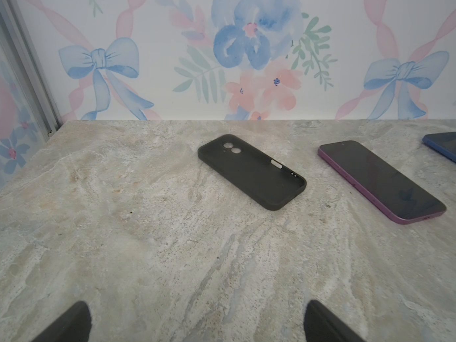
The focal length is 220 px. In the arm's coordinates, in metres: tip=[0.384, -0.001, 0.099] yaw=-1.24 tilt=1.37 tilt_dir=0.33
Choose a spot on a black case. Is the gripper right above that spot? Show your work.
Black case: pixel (252, 171)
Going straight down, the gripper lands: below the image
Gap right in the image ≈ 0.080 m
Gap up in the image ≈ 0.211 m
Image right, in the arm's axes = (cos(yaw), sin(yaw)) = (cos(-1.24), sin(-1.24)) = (0.325, -0.946)
Image up, in the arm's axes = (-sin(yaw), cos(yaw)) = (0.946, 0.325)
Move = gap right * image right + gap up * image up = 0.080 * (0.325, -0.946) + 0.211 * (0.946, 0.325) = (0.226, -0.007) m
Target = tip + move = (0.384, -0.001) + (0.226, -0.007) = (0.610, -0.008) m
Distance to move = sqrt(0.226^2 + (-0.007)^2) = 0.226 m
Lined up (within 0.02 m)? 0.226 >= 0.02, so no
